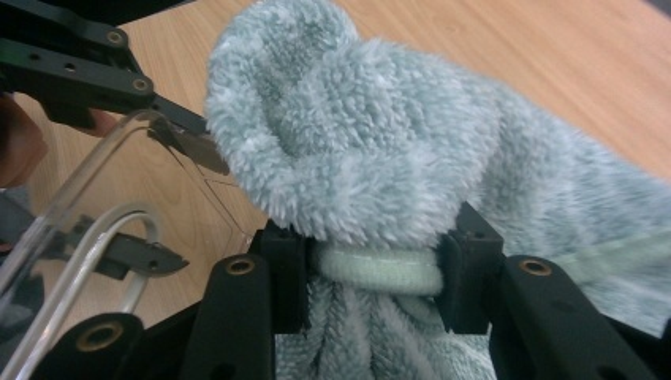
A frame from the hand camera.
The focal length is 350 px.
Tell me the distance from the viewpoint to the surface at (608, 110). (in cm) 29.5 centimetres
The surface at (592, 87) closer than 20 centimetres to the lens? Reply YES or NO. NO
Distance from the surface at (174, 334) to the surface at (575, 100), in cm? 35.4 centimetres
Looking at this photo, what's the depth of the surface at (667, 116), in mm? 291 millimetres
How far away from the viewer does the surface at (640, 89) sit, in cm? 30.5 centimetres
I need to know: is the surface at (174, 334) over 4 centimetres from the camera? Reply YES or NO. YES
